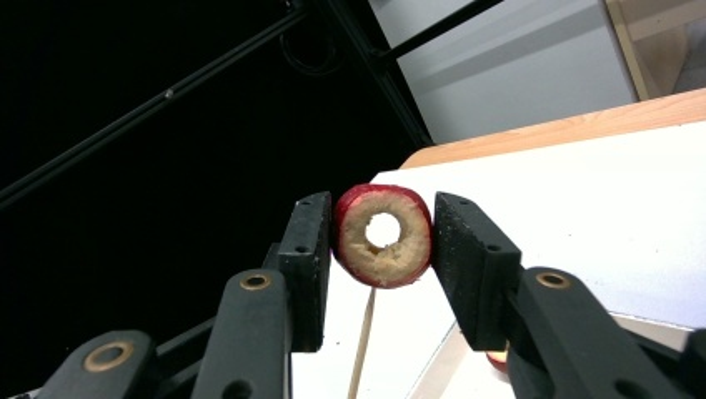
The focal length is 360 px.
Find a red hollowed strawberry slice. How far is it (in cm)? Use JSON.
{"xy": [385, 268], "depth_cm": 8.4}
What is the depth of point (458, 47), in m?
1.501
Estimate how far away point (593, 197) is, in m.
0.292
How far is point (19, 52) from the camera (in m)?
0.854
